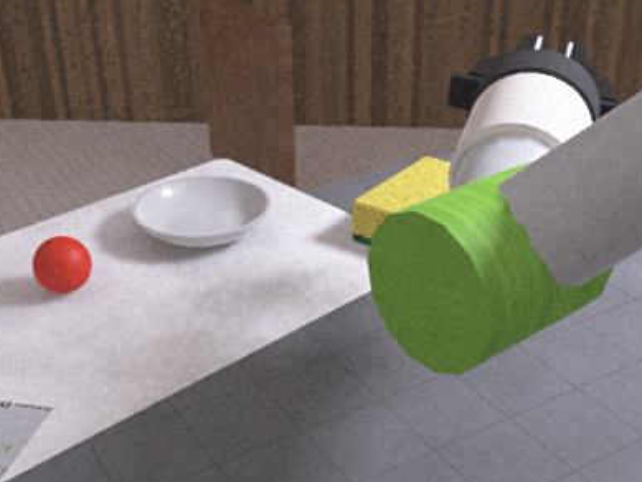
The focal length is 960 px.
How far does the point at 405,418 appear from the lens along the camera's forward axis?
1.774 ft

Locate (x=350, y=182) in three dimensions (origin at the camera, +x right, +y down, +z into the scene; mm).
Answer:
(26, -50, 824)

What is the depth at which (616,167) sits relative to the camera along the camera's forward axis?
378 millimetres

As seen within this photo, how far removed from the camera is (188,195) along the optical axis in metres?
0.777

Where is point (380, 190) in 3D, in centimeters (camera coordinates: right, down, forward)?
(4.5, -3.8, 72.9)

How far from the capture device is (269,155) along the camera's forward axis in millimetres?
2811

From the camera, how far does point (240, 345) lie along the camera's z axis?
0.607 meters

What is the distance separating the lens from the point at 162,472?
1.653ft

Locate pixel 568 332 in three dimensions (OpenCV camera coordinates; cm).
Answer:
(16.0, 5.9, 61.6)

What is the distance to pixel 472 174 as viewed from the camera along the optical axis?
0.443m

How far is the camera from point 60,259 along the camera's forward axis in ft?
2.110

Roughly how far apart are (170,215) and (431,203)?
400mm

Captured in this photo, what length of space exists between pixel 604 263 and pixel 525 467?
0.155m

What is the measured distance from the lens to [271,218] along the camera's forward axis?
765 millimetres
